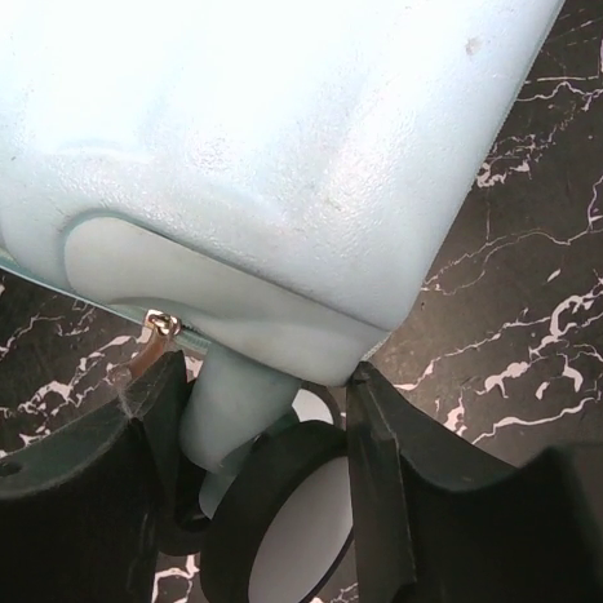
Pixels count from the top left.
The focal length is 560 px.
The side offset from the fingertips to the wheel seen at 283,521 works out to 0.004 m to the right.
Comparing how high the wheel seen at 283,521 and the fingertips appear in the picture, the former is lower.
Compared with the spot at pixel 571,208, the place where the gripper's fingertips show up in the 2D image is lower.
